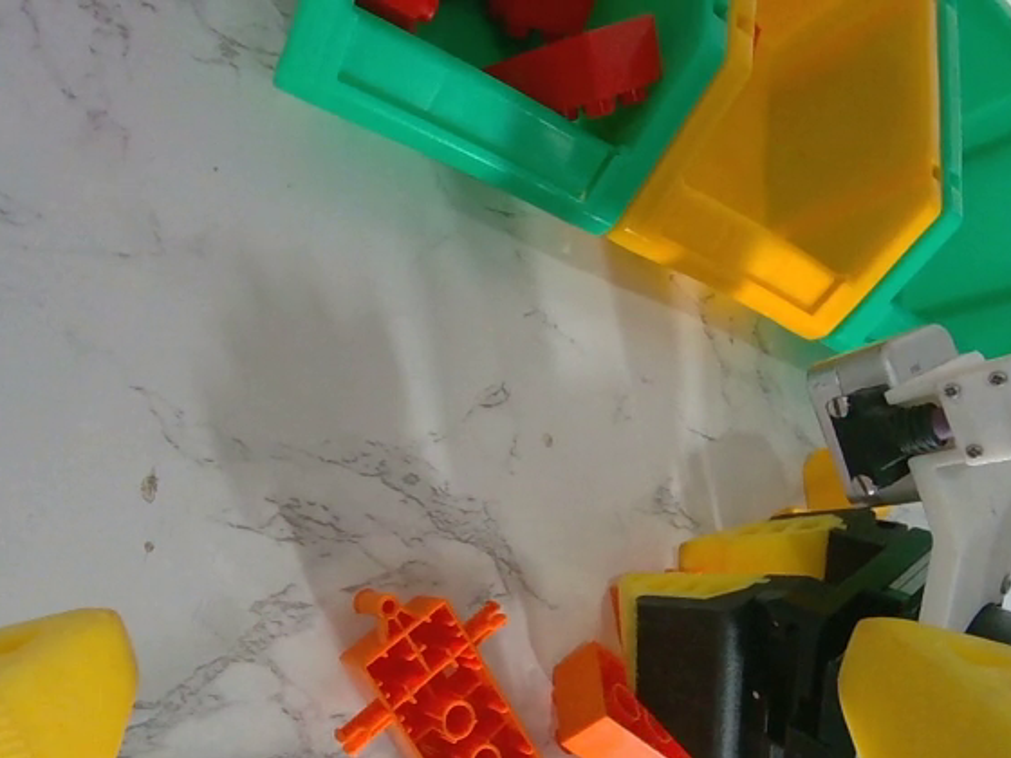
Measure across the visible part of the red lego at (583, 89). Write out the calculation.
Real span ≈ 2.4 cm
Opposite edges: (569, 37), (592, 118)
Span in the image = √((592 − 569)² + (118 − 37)²) = 84 px
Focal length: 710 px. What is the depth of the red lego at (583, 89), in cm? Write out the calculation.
Distance = focal length × real span ÷ span in the image = 710 × 2.4 ÷ 84 = 20.3 cm
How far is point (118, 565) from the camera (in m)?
0.186
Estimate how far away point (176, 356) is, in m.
0.200
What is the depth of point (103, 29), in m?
0.202
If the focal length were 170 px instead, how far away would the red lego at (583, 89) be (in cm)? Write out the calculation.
Distance = focal length × real span ÷ span in the image = 170 × 2.4 ÷ 84 = 4.9 cm
